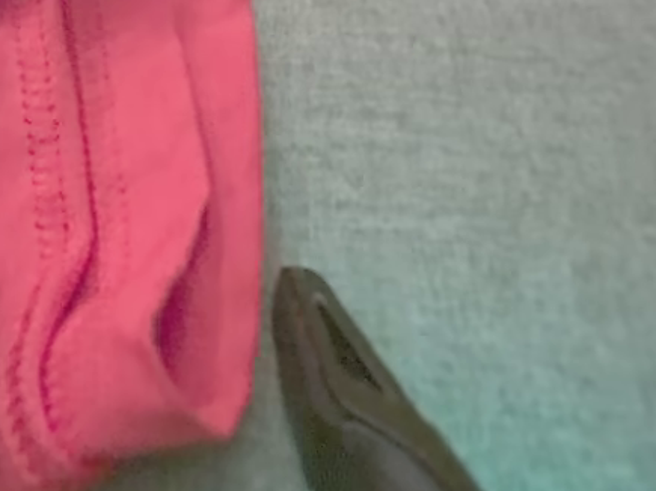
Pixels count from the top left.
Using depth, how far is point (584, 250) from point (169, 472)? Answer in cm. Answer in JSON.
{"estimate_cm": 6.6}

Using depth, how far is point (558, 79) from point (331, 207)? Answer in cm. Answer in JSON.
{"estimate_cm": 4.8}

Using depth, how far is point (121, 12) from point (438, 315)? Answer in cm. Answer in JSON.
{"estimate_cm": 6.5}

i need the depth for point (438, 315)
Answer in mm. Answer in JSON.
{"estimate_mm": 107}

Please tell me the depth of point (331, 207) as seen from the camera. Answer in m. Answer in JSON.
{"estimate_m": 0.112}

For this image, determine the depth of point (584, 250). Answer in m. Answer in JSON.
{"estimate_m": 0.117}

